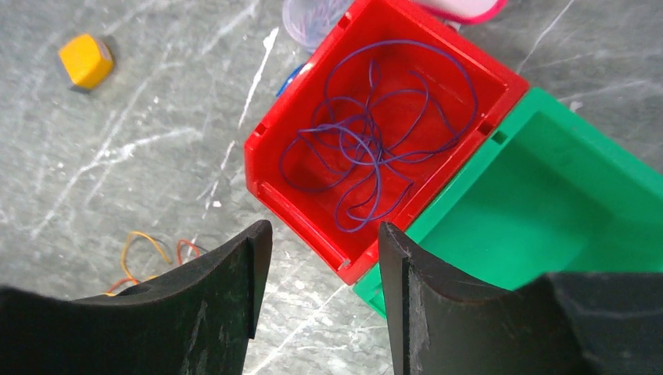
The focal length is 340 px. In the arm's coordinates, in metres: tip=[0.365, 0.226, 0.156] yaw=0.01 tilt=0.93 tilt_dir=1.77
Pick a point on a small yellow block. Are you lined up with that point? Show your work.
Small yellow block: at (86, 58)
Where the gripper would land if it went straight down: (373, 213)
Offset right in the picture ~ -0.292 m
Offset up in the picture ~ 0.156 m
Picture right, in the arm's axes = (cos(yaw), sin(yaw)) = (cos(0.01), sin(0.01)) = (1.000, 0.010)
Picture up, in the arm's axes = (-sin(yaw), cos(yaw)) = (-0.010, 1.000)
Move = offset right * picture right + offset up * picture up = -0.292 * (1.000, 0.010) + 0.156 * (-0.010, 1.000) = (-0.294, 0.153) m
Target = tip + move = (0.365, 0.226) + (-0.294, 0.153) = (0.071, 0.379) m
Distance to move = sqrt((-0.294)**2 + 0.153**2) = 0.331 m
Lined up (within 0.02 m)? 0.331 >= 0.02, so no
